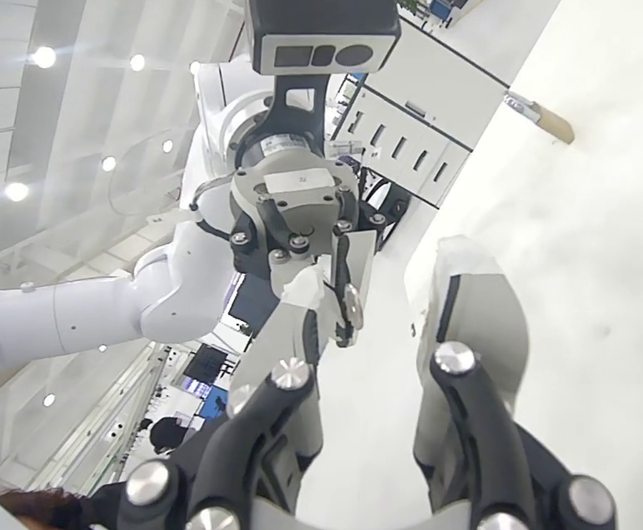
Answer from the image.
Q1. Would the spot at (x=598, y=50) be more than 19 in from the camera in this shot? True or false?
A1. false

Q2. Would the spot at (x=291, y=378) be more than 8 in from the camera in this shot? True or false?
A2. false

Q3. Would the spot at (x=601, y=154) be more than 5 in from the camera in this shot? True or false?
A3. true

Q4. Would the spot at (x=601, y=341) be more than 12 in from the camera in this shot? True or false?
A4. false

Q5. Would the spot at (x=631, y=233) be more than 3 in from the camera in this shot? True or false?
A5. true

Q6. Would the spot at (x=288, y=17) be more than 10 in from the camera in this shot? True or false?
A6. false

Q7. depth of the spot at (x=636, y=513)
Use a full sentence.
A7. The picture puts the spot at (x=636, y=513) at a depth of 5.5 in.

